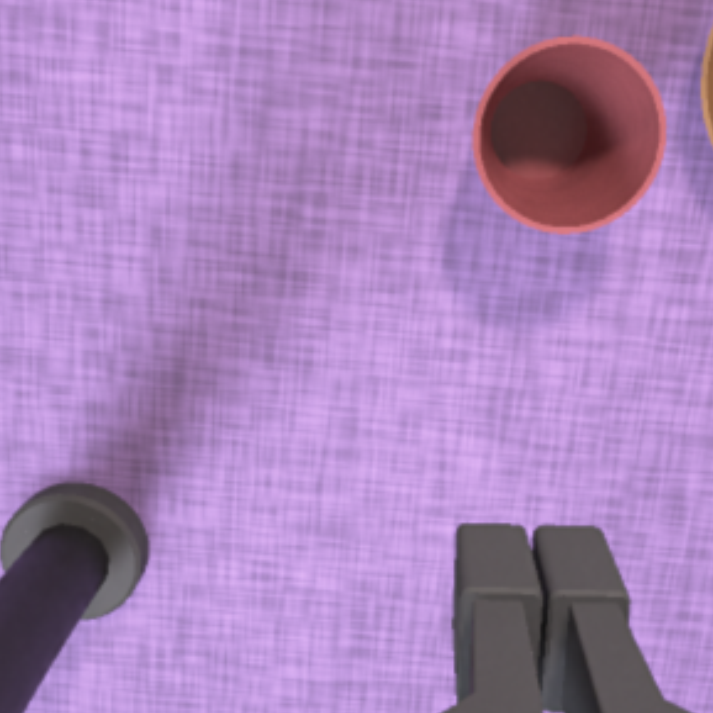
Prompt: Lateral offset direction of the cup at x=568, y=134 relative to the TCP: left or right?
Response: right

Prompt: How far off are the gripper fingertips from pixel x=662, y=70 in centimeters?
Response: 40.9

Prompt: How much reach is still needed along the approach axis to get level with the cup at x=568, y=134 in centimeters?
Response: 37.8

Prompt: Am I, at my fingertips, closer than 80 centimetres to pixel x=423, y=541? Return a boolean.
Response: true

